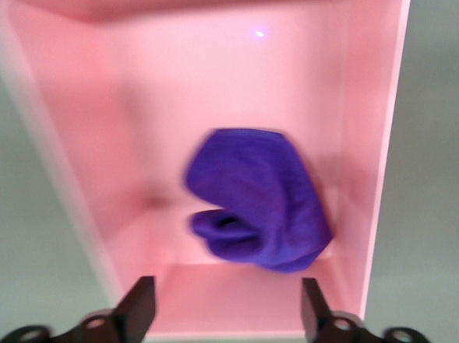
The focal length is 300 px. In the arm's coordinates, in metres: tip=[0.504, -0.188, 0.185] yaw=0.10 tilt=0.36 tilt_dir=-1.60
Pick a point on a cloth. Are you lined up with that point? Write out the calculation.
Cloth: at (260, 198)
Where the gripper would land: (246, 161)
Error right in the image ≈ 0.015 m
Error up in the image ≈ -0.025 m
Image right, in the arm's axes = (cos(yaw), sin(yaw)) = (cos(0.10), sin(0.10)) = (0.995, 0.100)
Image up, in the arm's axes = (-sin(yaw), cos(yaw)) = (-0.100, 0.995)
Move = error right × image right + error up × image up = 0.015 × (0.995, 0.100) + (-0.025) × (-0.100, 0.995) = (0.017, -0.023) m
Target = tip + move = (0.504, -0.188) + (0.017, -0.023) = (0.521, -0.211) m
Length of the move = √(0.017² + (-0.023)²) = 0.029 m
Lined up (within 0.02 m)? 0.029 ≥ 0.02, so no
